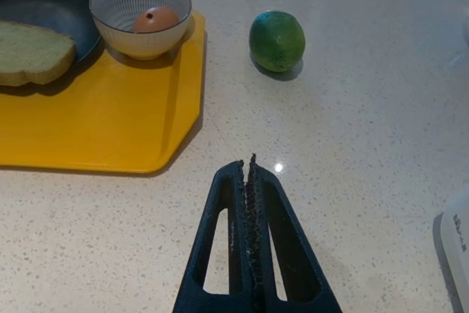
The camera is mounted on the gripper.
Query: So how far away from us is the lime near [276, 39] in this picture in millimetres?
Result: Approx. 457 mm.
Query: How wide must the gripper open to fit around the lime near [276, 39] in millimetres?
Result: Approx. 66 mm.
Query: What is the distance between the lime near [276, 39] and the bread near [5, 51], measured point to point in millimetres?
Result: Approx. 306 mm.
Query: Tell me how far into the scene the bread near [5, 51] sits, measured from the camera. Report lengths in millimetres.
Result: Approx. 448 mm.
